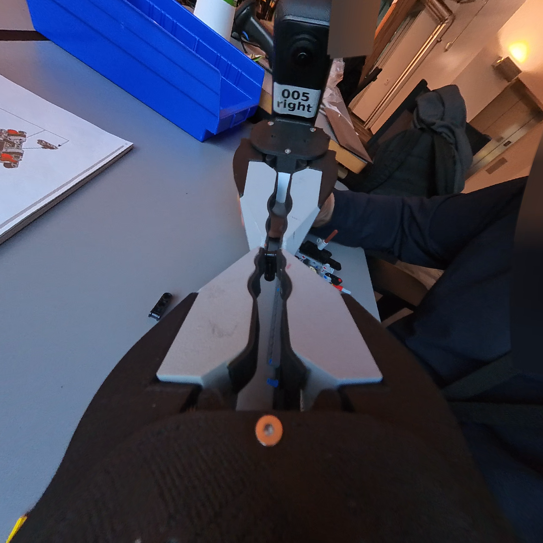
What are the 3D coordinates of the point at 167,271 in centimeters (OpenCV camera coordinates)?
(-9.4, 0.0, 20.6)

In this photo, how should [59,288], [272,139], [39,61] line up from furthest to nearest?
[39,61]
[272,139]
[59,288]

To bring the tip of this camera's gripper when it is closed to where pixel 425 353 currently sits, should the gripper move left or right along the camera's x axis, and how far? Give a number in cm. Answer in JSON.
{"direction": "right", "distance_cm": 19.0}

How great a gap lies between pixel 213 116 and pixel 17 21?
292 mm

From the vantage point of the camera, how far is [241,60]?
1.436 feet

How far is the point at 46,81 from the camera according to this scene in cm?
27.4

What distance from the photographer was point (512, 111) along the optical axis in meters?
4.049

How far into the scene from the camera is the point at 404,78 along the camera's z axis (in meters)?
4.775

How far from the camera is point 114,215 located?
21.4 cm

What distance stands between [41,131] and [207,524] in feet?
1.105

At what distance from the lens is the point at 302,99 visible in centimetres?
19.8

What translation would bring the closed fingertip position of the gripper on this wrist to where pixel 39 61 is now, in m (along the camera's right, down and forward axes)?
(-0.293, -0.250, 0.136)

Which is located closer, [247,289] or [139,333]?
[247,289]

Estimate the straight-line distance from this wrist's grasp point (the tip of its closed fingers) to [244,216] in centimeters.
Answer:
4.2

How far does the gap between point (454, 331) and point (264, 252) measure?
256mm

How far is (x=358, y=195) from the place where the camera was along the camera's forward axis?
0.371 metres

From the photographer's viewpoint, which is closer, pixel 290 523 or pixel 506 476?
pixel 290 523

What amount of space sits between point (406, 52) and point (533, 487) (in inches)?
276.15

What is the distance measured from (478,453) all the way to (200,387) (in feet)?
0.871

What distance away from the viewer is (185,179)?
0.967ft

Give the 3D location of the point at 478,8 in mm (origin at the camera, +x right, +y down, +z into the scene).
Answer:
(3555, -4511, 3910)

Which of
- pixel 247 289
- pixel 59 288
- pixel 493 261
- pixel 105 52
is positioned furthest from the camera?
pixel 105 52

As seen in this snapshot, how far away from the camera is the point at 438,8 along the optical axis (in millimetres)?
4361

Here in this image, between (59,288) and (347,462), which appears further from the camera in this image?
(59,288)

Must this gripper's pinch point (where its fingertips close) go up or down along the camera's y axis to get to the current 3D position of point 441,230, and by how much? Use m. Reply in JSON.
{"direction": "up", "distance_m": 0.046}

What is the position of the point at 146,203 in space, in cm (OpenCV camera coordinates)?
(-13.2, -7.1, 24.0)

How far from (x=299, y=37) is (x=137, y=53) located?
0.938 ft
